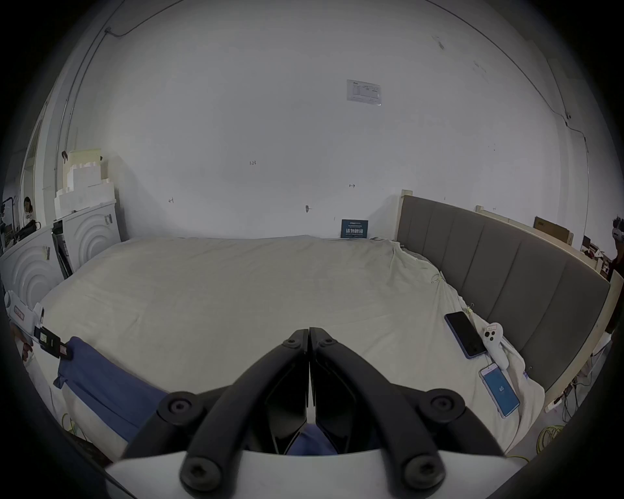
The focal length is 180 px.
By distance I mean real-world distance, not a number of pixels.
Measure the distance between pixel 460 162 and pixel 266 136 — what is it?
1.40 metres

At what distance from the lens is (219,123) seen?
0.89m

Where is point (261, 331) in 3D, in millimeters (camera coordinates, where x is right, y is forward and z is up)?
(-125, 418, -202)

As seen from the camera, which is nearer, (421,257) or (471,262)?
(471,262)

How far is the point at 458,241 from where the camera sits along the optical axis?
1.797ft

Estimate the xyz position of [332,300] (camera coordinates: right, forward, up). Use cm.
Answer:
(6.3, 54.6, -15.3)

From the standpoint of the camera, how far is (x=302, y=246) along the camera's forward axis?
0.97 meters

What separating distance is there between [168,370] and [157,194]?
4.327ft

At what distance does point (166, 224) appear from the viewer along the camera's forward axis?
1103 millimetres

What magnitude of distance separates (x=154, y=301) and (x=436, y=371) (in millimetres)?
814

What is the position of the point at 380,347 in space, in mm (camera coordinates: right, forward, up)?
(160, 375, -227)

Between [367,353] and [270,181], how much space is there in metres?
1.02

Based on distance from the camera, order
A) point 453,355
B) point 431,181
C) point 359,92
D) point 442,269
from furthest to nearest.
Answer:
point 431,181 → point 359,92 → point 442,269 → point 453,355

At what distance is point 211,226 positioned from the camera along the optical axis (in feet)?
3.71

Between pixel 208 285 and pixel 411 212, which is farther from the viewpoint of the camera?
pixel 411 212

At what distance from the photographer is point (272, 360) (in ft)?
0.23

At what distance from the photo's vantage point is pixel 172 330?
0.37 meters

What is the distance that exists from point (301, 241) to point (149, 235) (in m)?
1.28

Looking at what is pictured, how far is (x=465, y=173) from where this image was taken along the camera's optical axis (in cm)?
103.4

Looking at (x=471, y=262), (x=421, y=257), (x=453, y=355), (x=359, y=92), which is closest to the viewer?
(x=453, y=355)

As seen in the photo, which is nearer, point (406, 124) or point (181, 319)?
point (181, 319)

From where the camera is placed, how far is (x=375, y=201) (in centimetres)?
111.8

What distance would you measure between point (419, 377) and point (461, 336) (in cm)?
19.2
